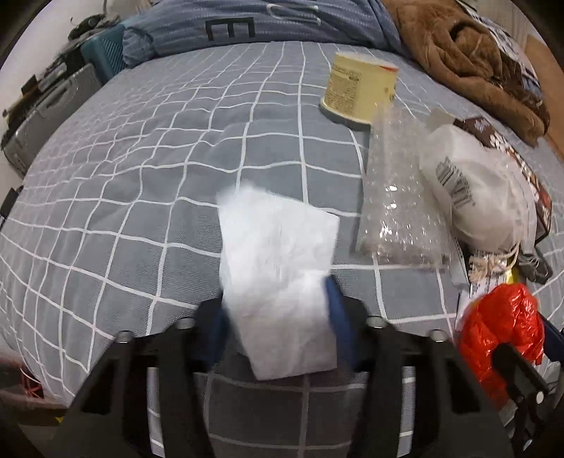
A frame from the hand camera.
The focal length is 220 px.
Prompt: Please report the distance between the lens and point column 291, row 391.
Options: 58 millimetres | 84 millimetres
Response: 84 millimetres

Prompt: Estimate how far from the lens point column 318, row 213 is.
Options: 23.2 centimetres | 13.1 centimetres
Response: 13.1 centimetres

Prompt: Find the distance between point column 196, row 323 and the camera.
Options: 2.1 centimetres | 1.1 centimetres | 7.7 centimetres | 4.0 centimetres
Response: 7.7 centimetres

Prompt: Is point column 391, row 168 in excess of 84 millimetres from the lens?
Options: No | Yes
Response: Yes

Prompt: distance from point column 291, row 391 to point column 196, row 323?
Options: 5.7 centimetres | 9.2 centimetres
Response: 5.7 centimetres

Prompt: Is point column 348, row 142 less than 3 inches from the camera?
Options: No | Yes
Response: No

